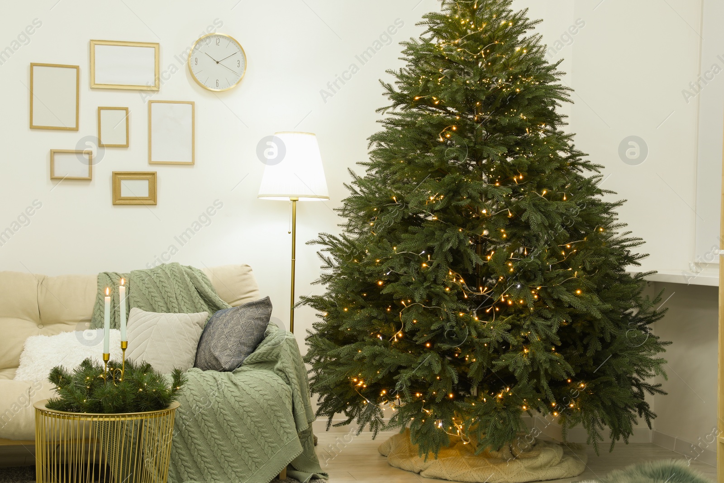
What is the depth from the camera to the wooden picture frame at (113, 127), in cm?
315.4
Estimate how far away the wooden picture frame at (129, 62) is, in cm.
316.4
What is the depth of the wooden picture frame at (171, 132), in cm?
321.3
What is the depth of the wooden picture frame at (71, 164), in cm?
311.9
